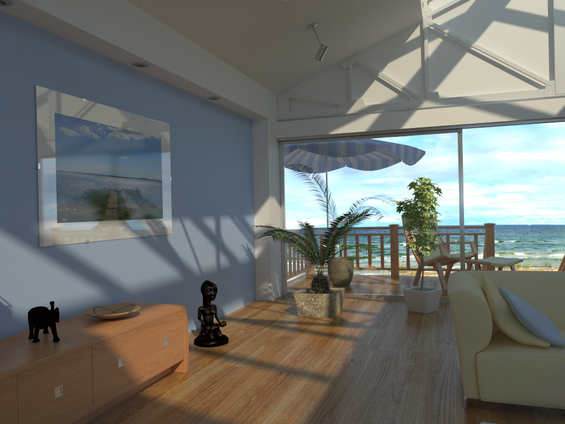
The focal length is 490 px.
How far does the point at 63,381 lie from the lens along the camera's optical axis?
7.52 feet

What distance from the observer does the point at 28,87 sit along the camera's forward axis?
280 centimetres

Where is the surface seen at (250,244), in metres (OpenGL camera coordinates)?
(-0.38, -0.39, -5.83)

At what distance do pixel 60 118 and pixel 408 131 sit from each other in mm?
3946

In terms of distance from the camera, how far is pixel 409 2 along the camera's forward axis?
16.6ft

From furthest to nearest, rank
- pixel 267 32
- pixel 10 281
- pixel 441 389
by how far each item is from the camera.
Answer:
1. pixel 267 32
2. pixel 441 389
3. pixel 10 281

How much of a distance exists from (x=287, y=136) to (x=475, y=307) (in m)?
3.93

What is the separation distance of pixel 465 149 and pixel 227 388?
33.4 ft

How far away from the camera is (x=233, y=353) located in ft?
12.4

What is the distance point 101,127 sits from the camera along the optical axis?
132 inches

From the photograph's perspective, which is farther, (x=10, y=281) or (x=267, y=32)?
(x=267, y=32)

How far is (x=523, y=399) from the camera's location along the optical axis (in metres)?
2.49

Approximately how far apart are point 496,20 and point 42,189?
16.3 ft

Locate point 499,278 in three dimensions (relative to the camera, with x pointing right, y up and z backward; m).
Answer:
(1.42, -0.44, -3.21)

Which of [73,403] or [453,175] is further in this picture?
[453,175]

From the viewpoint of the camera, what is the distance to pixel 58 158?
117 inches

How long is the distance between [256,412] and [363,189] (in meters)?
3.73

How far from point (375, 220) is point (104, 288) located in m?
3.48

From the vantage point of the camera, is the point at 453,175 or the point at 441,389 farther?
the point at 453,175

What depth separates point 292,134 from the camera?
20.0 feet

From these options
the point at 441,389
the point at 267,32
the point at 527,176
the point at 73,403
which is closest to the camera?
the point at 73,403

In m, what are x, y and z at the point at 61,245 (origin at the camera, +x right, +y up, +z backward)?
(-1.36, -0.21, -3.01)

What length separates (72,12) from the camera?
286 cm
